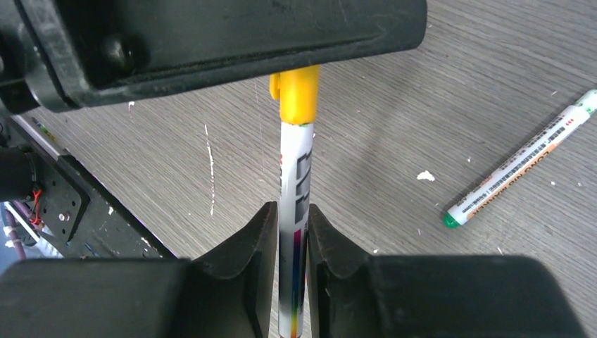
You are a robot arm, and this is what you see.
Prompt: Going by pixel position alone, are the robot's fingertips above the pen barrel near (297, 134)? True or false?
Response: false

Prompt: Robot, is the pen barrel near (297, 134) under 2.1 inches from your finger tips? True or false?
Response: false

